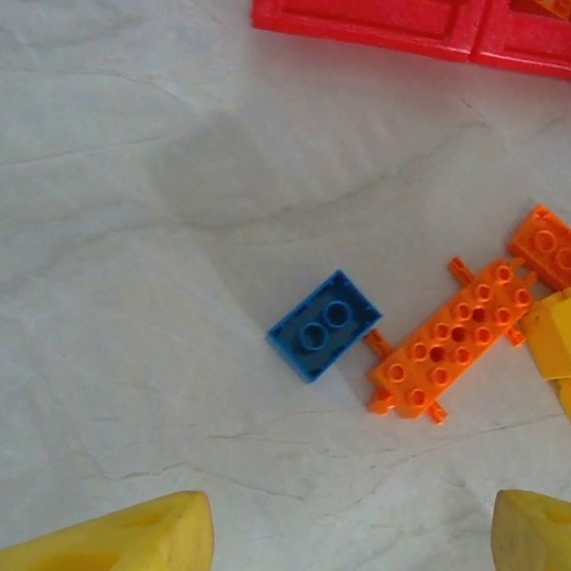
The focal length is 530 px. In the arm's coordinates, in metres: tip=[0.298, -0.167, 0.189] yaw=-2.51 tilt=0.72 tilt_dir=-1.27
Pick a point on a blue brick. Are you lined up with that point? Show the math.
Blue brick: at (324, 326)
Where the gripper would land if lowered vertically: (256, 468)
Error right in the image ≈ 0.029 m
Error up in the image ≈ 0.067 m
Image right, in the arm's axes = (cos(yaw), sin(yaw)) = (cos(-2.51), sin(-2.51)) = (-0.807, -0.590)
Image up, in the arm's axes = (-sin(yaw), cos(yaw)) = (0.590, -0.807)
Move = error right * image right + error up * image up = 0.029 * (-0.807, -0.590) + 0.067 * (0.590, -0.807) = (0.016, -0.071) m
Target = tip + move = (0.298, -0.167) + (0.016, -0.071) = (0.314, -0.238) m
Length of the move = sqrt(0.016^2 + (-0.071)^2) = 0.073 m
Lined up (within 0.02 m)? 0.073 >= 0.02, so no
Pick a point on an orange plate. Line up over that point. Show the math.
Orange plate: at (456, 342)
Where the gripper would land if lowered vertically: (256, 468)
Error right in the image ≈ 0.100 m
Error up in the image ≈ 0.062 m
Image right, in the arm's axes = (cos(yaw), sin(yaw)) = (cos(-2.51), sin(-2.51)) = (-0.807, -0.590)
Image up, in the arm's axes = (-sin(yaw), cos(yaw)) = (0.590, -0.807)
Move = error right * image right + error up * image up = 0.100 * (-0.807, -0.590) + 0.062 * (0.590, -0.807) = (-0.044, -0.109) m
Target = tip + move = (0.298, -0.167) + (-0.044, -0.109) = (0.254, -0.276) m
Length of the move = sqrt((-0.044)^2 + (-0.109)^2) = 0.118 m
Lined up already (within 0.02 m)? 0.118 >= 0.02, so no
